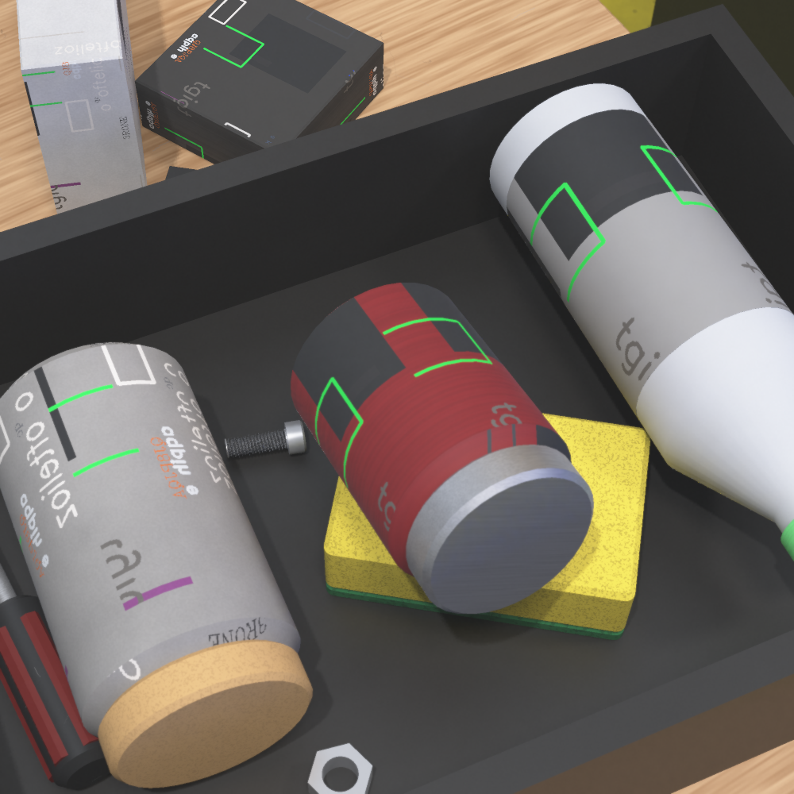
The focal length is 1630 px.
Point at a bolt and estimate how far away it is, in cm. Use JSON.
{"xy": [268, 441], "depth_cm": 61.5}
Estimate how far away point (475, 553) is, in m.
0.496
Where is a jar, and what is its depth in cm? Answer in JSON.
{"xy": [147, 566], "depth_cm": 50.9}
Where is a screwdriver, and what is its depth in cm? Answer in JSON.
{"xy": [44, 693], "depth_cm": 54.2}
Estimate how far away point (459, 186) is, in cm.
65.7
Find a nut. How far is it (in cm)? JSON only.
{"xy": [340, 760], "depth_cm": 55.0}
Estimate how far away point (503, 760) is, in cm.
48.2
